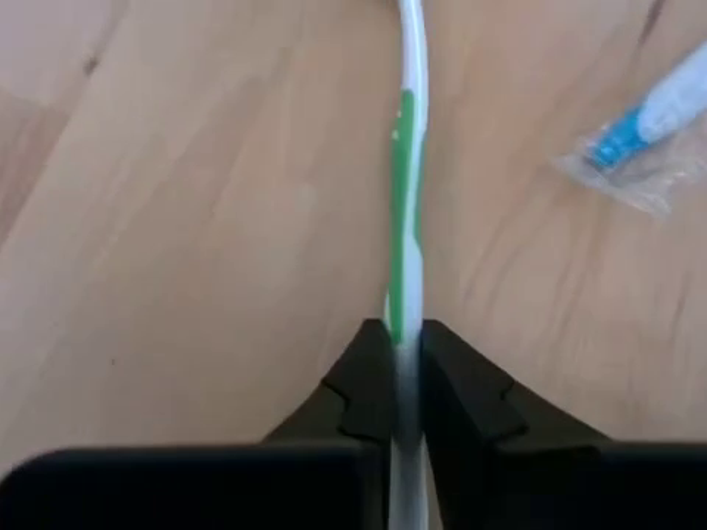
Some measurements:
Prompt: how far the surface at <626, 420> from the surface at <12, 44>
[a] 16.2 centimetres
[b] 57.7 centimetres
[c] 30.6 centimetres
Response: [a] 16.2 centimetres

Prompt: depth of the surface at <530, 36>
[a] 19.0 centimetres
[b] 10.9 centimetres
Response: [b] 10.9 centimetres

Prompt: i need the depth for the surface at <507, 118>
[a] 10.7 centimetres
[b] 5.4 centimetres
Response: [a] 10.7 centimetres

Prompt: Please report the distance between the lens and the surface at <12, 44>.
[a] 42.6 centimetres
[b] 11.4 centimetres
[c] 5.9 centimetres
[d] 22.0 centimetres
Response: [b] 11.4 centimetres

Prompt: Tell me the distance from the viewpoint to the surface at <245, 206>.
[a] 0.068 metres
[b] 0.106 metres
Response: [b] 0.106 metres

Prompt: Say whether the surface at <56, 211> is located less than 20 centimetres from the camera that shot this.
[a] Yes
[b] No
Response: [a] Yes

